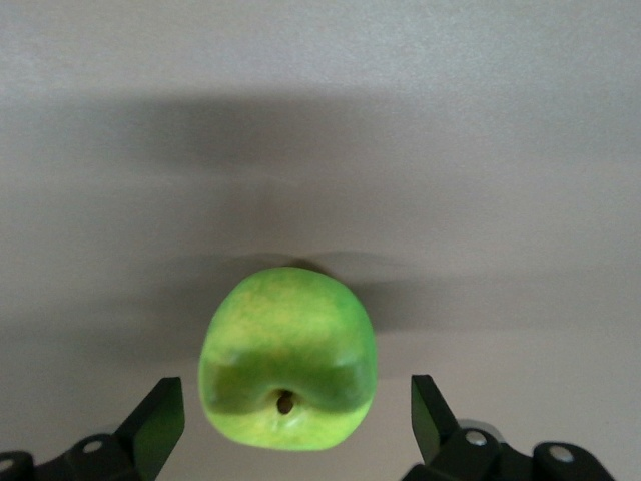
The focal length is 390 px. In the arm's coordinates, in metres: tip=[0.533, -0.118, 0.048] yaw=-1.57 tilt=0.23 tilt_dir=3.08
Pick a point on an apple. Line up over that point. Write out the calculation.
Apple: pixel (287, 366)
Going straight down, the gripper lands at: (297, 383)
Offset right in the picture ≈ -0.002 m
Offset up in the picture ≈ 0.016 m
Picture right, in the arm's axes = (cos(yaw), sin(yaw)) = (cos(-1.57), sin(-1.57)) = (0.001, -1.000)
Picture up, in the arm's axes = (-sin(yaw), cos(yaw)) = (1.000, 0.001)
Move = offset right × picture right + offset up × picture up = -0.002 × (0.001, -1.000) + 0.016 × (1.000, 0.001) = (0.016, 0.002) m
Goal = tip + move = (0.533, -0.118) + (0.016, 0.002) = (0.549, -0.116) m
Distance to move = √(0.016² + 0.002²) = 0.016 m
Already lined up (within 0.02 m)? 0.016 < 0.02, so yes
